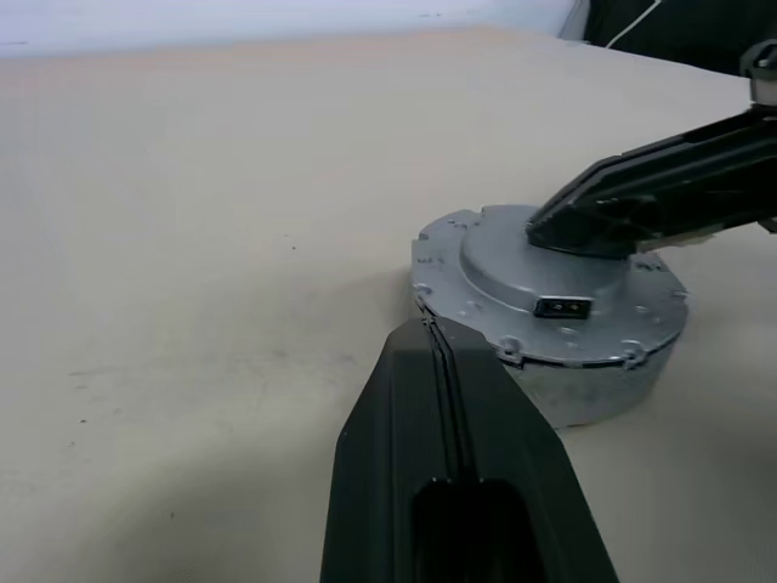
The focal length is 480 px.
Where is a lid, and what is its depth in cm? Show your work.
Location: (551, 304)
Edge pixels: (413, 242), (670, 342)
Apparent span = √((670 − 413)² + (342 − 242)²) = 276 px
Real span ≈ 8.6 cm
Distance = focal length × real span ÷ apparent span = 480 × 8.6 ÷ 276 = 15.0 cm
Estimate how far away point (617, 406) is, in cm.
15.2
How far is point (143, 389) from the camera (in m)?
0.159
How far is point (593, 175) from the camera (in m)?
0.153
